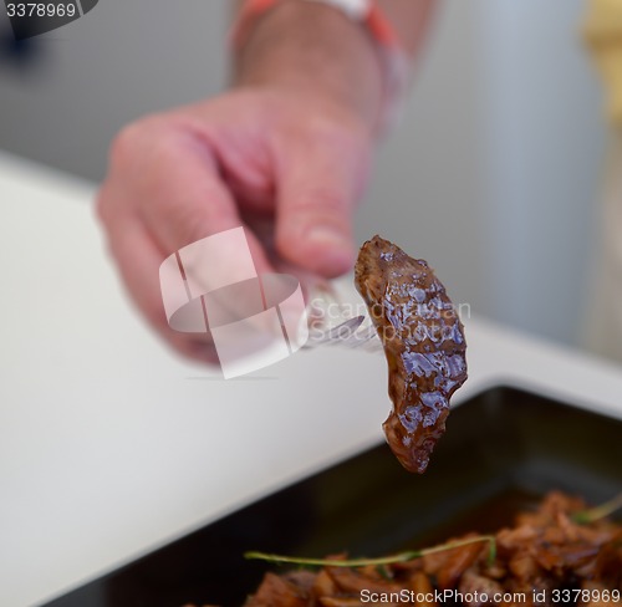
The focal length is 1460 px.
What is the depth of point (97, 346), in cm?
69.7
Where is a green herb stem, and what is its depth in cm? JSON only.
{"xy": [378, 560], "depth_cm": 46.7}
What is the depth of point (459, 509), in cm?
57.0
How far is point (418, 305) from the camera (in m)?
0.398
